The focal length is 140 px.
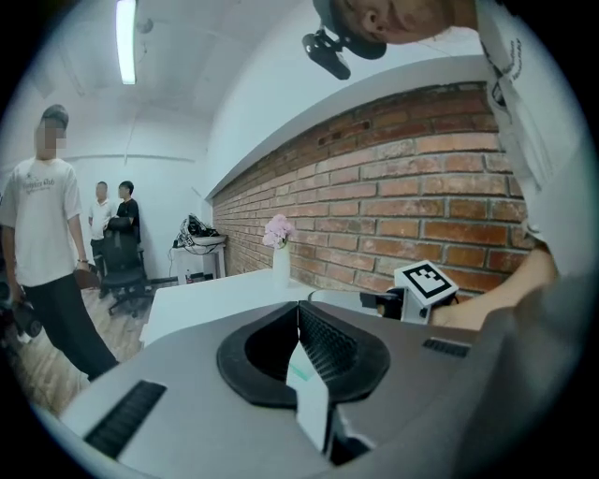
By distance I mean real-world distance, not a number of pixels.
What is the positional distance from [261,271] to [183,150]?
105.19 inches

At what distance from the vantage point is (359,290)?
0.438 m

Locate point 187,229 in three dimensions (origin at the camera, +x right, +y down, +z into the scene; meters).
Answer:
(-1.334, -0.066, 1.460)

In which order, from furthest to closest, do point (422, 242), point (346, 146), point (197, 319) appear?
point (346, 146)
point (197, 319)
point (422, 242)

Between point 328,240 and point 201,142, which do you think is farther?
point 201,142

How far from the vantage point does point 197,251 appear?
1390 millimetres

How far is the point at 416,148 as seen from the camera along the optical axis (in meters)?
0.283

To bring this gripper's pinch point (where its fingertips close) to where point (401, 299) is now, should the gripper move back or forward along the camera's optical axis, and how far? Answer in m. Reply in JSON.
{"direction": "forward", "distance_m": 0.021}

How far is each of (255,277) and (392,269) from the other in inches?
24.38

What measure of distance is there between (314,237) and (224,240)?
1336mm

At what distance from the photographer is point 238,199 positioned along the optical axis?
4.121 ft

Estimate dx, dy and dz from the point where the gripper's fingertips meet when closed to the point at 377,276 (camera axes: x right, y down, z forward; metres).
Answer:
(0.239, 0.075, 0.284)

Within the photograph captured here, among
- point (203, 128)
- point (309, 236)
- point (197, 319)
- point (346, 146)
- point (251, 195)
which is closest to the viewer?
point (197, 319)

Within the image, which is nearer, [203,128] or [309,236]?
[309,236]

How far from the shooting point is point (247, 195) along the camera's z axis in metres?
1.081

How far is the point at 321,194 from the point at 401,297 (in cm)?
47.5

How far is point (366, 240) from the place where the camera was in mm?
420

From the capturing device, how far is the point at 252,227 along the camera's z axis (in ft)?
3.403

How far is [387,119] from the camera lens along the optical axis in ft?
1.064

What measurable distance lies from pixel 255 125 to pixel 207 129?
2.449m

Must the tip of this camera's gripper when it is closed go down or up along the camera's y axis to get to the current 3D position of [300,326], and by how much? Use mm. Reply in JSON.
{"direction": "down", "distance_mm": 18}

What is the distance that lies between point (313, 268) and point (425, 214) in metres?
0.450

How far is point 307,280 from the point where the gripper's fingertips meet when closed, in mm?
534

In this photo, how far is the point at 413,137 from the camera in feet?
0.932

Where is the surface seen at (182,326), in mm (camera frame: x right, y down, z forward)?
(-327, 260, 295)

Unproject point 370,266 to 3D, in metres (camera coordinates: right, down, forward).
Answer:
(0.228, 0.098, 0.411)

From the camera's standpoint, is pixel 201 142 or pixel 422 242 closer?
pixel 422 242
